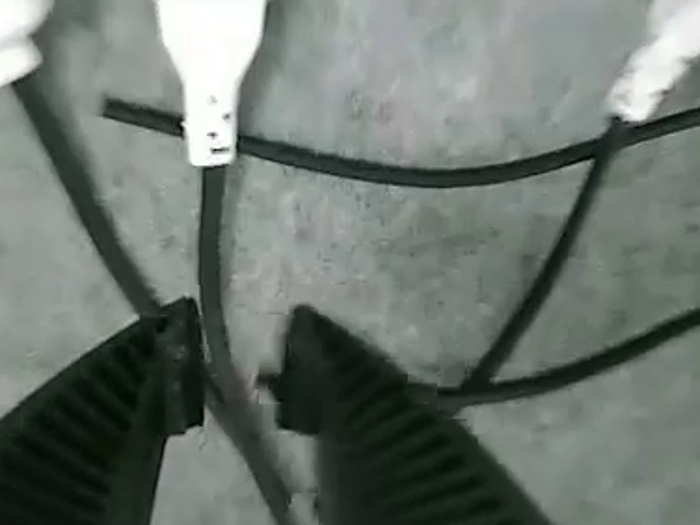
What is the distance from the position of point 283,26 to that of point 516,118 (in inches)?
2.11

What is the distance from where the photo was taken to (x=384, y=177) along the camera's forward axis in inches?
7.22

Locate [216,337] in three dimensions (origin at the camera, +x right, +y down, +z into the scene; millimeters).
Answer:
(-32, 18, 201)

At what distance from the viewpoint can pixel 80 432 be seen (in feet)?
0.323

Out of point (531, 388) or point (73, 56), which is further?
point (531, 388)

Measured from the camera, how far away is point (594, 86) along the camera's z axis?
0.181 m

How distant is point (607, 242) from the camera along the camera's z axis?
19.9cm

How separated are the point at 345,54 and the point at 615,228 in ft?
0.246

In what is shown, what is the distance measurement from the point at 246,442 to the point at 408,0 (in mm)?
115

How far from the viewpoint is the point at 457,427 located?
4.11 inches

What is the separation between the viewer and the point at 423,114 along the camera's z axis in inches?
7.05

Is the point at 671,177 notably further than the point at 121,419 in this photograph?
Yes

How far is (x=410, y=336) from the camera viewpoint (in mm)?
206

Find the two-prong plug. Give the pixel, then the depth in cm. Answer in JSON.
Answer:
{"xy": [213, 28], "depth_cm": 15.5}

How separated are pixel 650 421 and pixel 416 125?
103 millimetres

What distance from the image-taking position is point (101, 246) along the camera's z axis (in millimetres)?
186

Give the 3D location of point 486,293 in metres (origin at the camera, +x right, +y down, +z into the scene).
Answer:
(0.032, 0.007, 0.202)

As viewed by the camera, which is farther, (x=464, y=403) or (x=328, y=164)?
(x=464, y=403)
